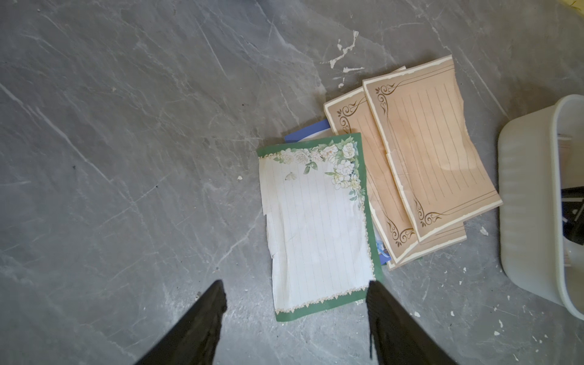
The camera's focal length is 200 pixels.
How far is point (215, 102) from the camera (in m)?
0.209
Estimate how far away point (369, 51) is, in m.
0.256
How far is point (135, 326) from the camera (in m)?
0.181
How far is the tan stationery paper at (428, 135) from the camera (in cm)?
22.7
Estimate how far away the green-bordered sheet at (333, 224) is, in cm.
22.1
